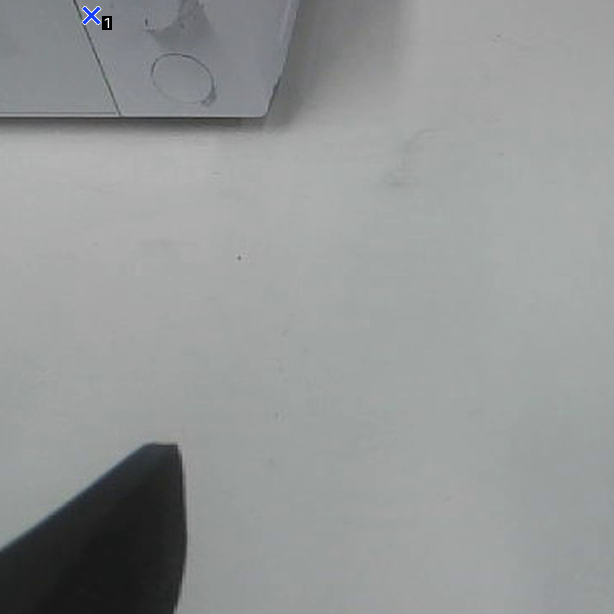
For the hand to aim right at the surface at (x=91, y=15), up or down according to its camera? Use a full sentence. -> In the wrist camera image, pointing straight at the surface at (x=91, y=15) requires the gripper to move up.
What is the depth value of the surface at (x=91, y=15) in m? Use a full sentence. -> The distance from the camera to the surface at (x=91, y=15) is 0.465 metres.
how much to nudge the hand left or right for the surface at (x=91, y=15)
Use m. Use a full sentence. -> The lateral offset of the surface at (x=91, y=15) from the gripper fingertips is 0.176 metres left.
